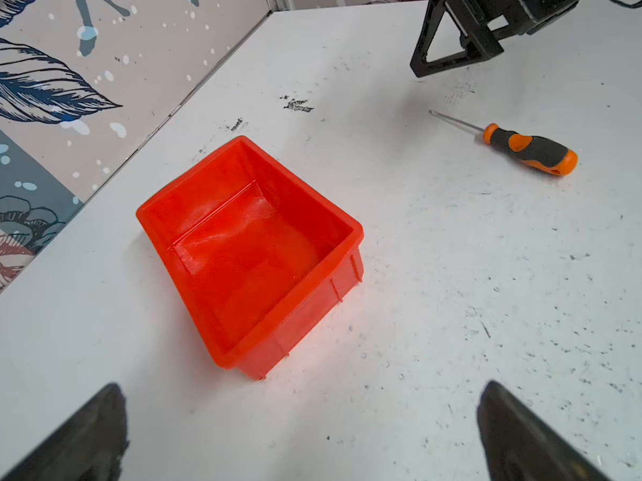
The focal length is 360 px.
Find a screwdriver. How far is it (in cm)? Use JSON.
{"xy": [540, 152], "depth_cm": 31.3}
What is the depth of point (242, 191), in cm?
41.2
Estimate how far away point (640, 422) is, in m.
0.200
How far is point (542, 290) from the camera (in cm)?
25.9
